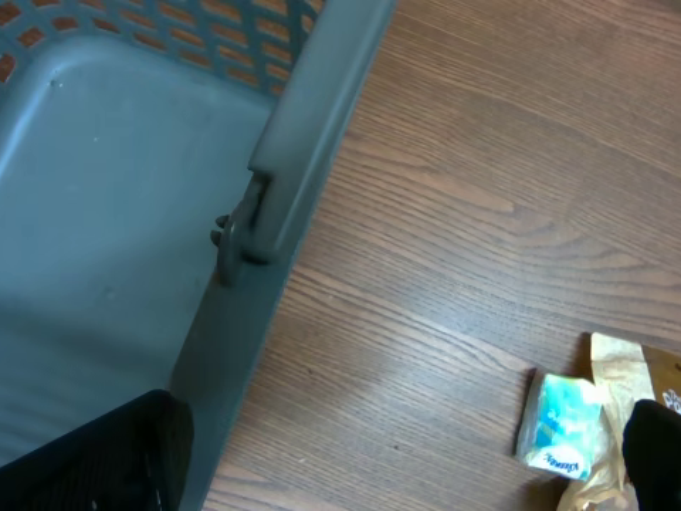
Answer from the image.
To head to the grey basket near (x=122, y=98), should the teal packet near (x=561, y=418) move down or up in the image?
up
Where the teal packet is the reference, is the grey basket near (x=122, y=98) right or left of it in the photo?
left
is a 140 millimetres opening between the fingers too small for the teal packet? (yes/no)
no
